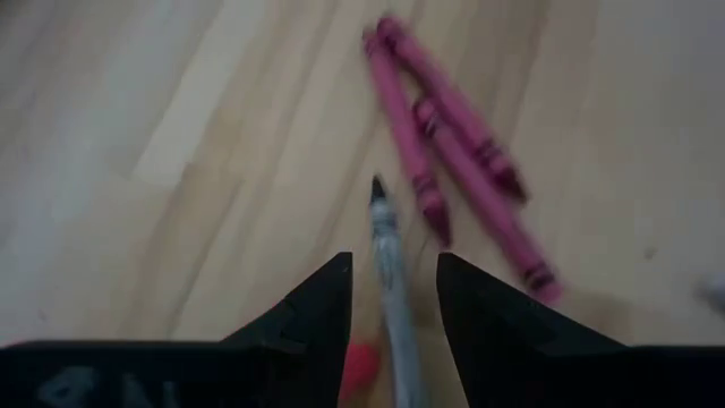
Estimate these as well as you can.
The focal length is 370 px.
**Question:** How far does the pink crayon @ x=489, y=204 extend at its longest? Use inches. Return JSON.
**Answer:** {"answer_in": 3.1}

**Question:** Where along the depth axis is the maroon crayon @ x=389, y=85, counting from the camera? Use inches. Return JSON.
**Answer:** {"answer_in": 5.2}

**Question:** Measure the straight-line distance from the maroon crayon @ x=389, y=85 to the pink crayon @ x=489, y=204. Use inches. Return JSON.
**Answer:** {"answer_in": 2.2}

